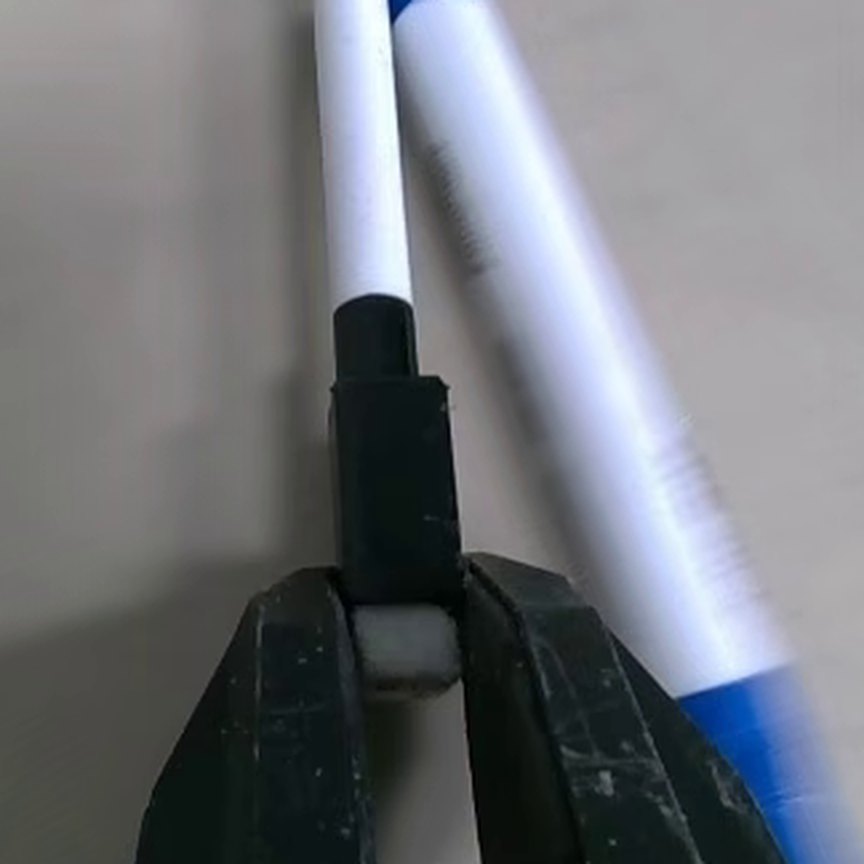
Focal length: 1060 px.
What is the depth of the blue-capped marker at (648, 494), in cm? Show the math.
Actual size ~ 1.6 cm
Edges: (563, 532), (702, 470)
Apparent size = sqrt((702 - 563)**2 + (532 - 470)**2) = 152 px
Depth = focal length * actual size / apparent size = 1060 * 1.6 / 152 = 11.2 cm
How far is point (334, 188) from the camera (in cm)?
11.2
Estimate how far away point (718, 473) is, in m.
0.113
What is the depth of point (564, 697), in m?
0.073
